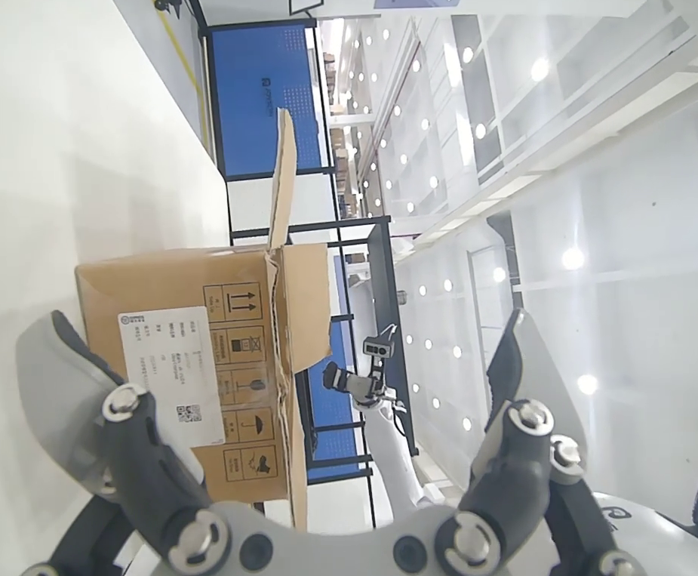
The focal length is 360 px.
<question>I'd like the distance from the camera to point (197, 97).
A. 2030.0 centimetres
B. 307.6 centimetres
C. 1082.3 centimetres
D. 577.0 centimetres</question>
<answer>B. 307.6 centimetres</answer>
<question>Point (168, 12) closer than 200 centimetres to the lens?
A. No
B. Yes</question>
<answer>A. No</answer>
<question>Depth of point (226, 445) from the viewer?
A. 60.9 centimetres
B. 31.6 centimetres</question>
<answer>B. 31.6 centimetres</answer>
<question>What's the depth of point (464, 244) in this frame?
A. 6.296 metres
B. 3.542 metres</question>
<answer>A. 6.296 metres</answer>
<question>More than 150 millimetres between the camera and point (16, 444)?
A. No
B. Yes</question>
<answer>B. Yes</answer>
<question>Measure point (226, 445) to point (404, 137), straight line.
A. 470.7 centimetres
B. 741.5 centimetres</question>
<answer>B. 741.5 centimetres</answer>
